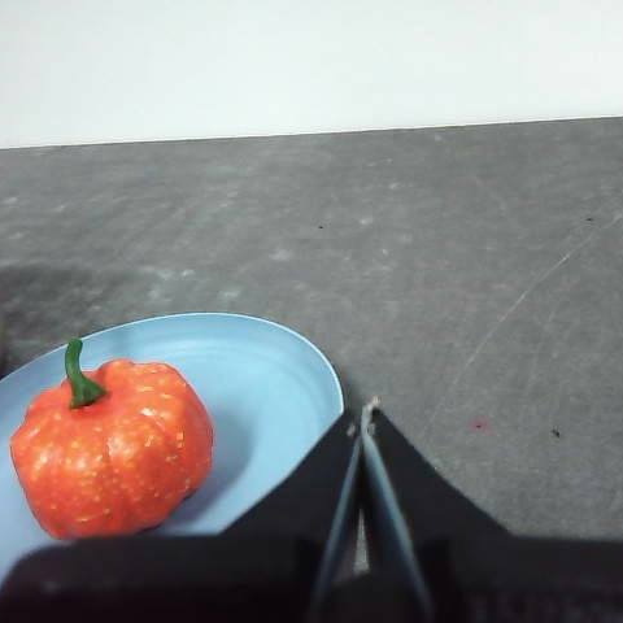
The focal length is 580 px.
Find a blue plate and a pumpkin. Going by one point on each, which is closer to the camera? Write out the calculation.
Blue plate: pixel (262, 370), depth ≈ 33.7 cm
Pumpkin: pixel (113, 448), depth ≈ 23.0 cm
Comparison: 23.0 < 33.7
Answer: pumpkin
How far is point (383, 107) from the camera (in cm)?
73.1
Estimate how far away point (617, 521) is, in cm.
24.4
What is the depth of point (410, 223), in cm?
50.0
